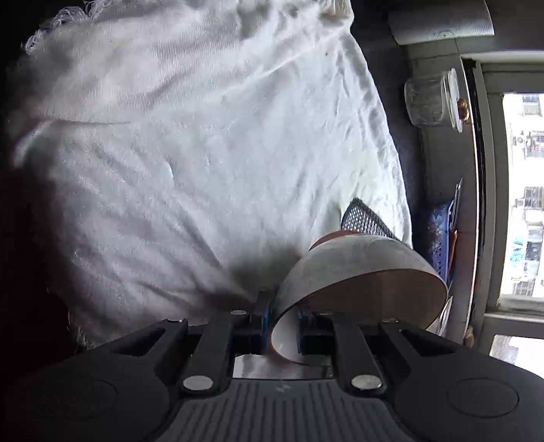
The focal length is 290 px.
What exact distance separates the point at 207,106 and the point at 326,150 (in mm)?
115

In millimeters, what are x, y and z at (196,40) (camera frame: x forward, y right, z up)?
(125, -40, 95)

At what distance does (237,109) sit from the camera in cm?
15.6

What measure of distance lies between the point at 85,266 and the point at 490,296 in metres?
0.734

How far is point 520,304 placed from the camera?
46.9cm

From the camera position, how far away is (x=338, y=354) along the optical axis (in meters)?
0.071

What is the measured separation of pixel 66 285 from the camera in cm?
10.0

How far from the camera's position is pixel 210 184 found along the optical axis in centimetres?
14.8

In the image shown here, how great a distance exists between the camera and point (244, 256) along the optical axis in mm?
166

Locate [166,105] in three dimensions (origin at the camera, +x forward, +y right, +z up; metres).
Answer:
(0.123, -0.051, 0.055)

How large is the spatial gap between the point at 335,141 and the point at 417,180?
27.7 centimetres

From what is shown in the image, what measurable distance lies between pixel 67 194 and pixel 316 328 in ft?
0.375

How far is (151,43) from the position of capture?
10.7 cm

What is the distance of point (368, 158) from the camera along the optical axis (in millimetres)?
283

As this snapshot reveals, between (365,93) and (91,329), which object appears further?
(365,93)

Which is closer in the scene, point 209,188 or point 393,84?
point 209,188

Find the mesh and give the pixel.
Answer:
[362,215]

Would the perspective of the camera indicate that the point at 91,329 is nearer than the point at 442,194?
Yes
